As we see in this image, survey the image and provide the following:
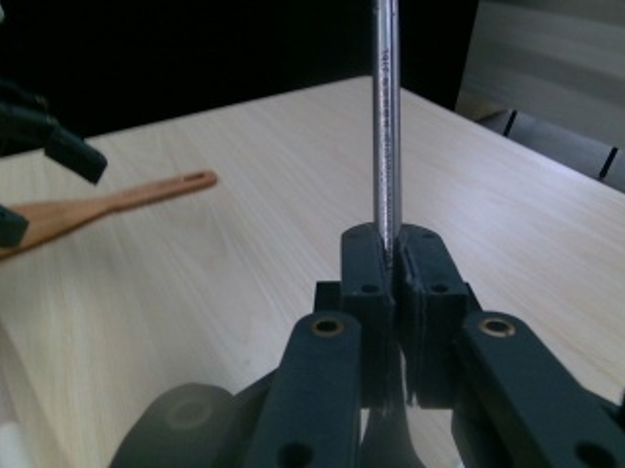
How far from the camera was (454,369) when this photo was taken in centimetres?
7.7

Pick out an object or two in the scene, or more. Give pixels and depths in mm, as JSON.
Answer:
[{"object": "thin steel shaft", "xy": [385, 127], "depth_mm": 102}]

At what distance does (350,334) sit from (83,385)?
0.241 m

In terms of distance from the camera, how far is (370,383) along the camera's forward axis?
0.081 m

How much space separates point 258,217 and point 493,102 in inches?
58.80

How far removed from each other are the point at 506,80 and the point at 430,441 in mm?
1586

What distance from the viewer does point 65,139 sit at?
30.8 centimetres

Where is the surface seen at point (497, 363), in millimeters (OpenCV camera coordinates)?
(27, 19, 59)

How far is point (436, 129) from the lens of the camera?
0.493 m

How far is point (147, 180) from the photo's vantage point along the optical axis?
43.5cm

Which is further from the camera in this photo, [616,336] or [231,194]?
[231,194]

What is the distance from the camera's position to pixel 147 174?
0.444m

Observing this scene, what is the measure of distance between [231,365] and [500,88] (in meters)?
1.601

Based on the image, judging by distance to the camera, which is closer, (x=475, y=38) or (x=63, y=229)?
(x=63, y=229)

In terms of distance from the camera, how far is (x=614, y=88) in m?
1.183

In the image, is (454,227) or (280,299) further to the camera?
(454,227)

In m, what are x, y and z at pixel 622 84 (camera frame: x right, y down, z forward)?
(0.907, -0.439, 1.158)

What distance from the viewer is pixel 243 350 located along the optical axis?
26.5 centimetres
